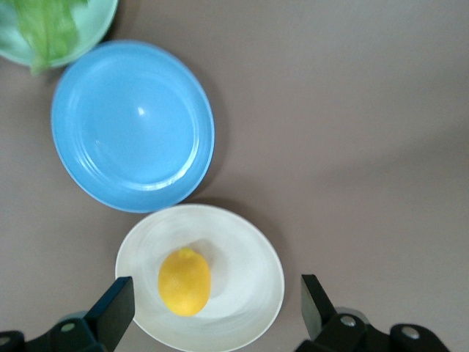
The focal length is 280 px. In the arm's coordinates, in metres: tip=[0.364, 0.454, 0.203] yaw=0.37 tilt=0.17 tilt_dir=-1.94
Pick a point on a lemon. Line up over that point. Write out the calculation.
Lemon: at (185, 270)
Where the gripper would land: (244, 186)
Gap right in the image ≈ -0.064 m
Gap up in the image ≈ -0.086 m
Image right, in the arm's axes = (cos(yaw), sin(yaw)) = (cos(0.37), sin(0.37)) = (0.932, 0.362)
Image up, in the arm's axes = (-sin(yaw), cos(yaw)) = (-0.362, 0.932)
Move = gap right × image right + gap up × image up = -0.064 × (0.932, 0.362) + (-0.086) × (-0.362, 0.932) = (-0.029, -0.103) m
New position = tip + move = (0.364, 0.454) + (-0.029, -0.103) = (0.335, 0.351) m
Distance to move = √((-0.029)² + (-0.103)²) = 0.107 m
Already lined up (within 0.02 m)? 0.107 ≥ 0.02, so no
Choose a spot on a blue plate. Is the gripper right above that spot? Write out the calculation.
Blue plate: at (134, 130)
Where the gripper would land: (244, 186)
Gap right in the image ≈ -0.133 m
Gap up in the image ≈ 0.071 m
Image right, in the arm's axes = (cos(yaw), sin(yaw)) = (cos(0.37), sin(0.37)) = (0.932, 0.362)
Image up, in the arm's axes = (-sin(yaw), cos(yaw)) = (-0.362, 0.932)
Move = gap right × image right + gap up × image up = -0.133 × (0.932, 0.362) + 0.071 × (-0.362, 0.932) = (-0.150, 0.018) m
New position = tip + move = (0.364, 0.454) + (-0.150, 0.018) = (0.214, 0.472) m
Distance to move = √((-0.150)² + 0.018²) = 0.151 m
Lined up (within 0.02 m)? 0.151 ≥ 0.02, so no
